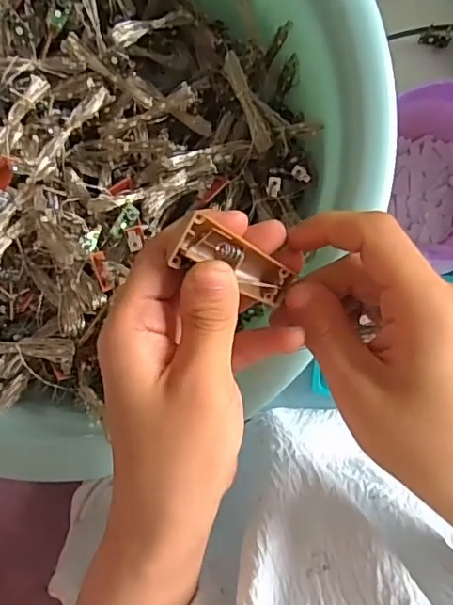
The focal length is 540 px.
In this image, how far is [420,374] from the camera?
0.605 feet

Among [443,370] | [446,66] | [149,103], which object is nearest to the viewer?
[443,370]

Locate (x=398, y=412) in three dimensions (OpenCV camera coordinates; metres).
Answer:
(0.061, 0.039, 0.191)

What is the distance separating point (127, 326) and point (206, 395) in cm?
3.8

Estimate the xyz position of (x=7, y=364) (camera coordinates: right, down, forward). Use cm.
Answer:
(-12.8, 3.6, 31.5)

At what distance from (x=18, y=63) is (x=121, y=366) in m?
0.233

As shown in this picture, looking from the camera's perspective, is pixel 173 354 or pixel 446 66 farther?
pixel 446 66

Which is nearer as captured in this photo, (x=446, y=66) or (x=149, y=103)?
(x=149, y=103)

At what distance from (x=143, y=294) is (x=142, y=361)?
2.5 centimetres

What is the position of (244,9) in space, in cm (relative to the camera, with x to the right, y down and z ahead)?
(1.2, -19.2, 35.7)

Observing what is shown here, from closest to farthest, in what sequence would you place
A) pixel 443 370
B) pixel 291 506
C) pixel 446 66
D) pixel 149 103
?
pixel 443 370 → pixel 291 506 → pixel 149 103 → pixel 446 66

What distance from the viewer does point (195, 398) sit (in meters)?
0.182

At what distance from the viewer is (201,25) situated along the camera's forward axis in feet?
1.188

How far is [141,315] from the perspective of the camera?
0.639 feet

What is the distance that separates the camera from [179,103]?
33.9cm

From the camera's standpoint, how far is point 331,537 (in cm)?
24.5

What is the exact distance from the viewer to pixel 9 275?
0.309 metres

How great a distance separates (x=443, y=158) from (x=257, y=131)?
147mm

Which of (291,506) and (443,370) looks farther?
(291,506)

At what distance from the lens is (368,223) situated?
19.0 centimetres

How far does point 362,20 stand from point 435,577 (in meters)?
0.274

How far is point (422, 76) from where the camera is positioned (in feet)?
1.349

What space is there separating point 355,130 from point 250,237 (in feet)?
0.404
